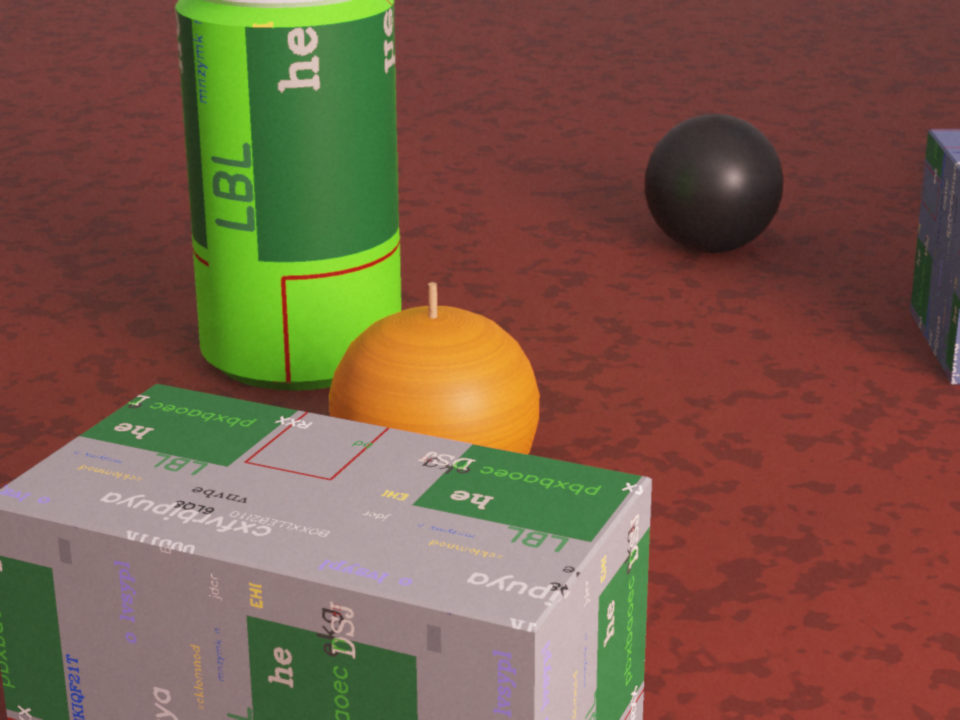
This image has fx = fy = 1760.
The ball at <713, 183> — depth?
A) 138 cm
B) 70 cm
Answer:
B) 70 cm
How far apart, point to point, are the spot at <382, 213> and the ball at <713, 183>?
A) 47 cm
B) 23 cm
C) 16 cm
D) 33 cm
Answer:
C) 16 cm
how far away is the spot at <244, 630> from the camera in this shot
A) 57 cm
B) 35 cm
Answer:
B) 35 cm
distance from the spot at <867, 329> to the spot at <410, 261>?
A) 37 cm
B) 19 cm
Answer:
B) 19 cm
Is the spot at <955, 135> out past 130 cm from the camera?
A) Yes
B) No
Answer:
B) No
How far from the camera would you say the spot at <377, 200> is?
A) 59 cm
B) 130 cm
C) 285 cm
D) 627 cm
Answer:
A) 59 cm
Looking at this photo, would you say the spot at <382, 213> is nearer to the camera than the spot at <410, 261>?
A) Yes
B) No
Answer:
A) Yes
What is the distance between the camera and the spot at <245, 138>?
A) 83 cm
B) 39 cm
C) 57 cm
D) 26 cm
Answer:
C) 57 cm
